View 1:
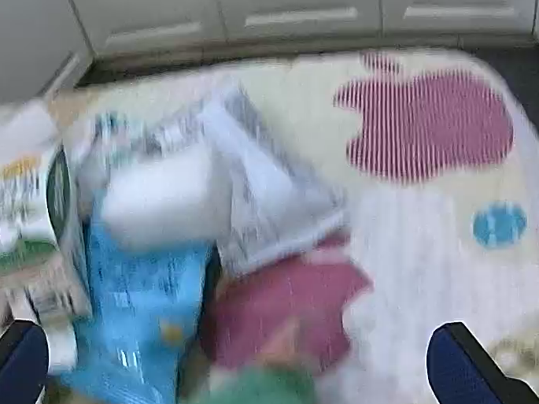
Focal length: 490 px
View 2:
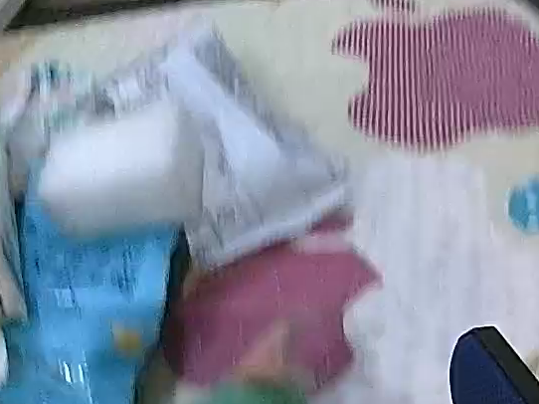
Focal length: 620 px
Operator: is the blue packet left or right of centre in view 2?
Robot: Left
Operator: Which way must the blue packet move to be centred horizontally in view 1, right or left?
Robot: Right
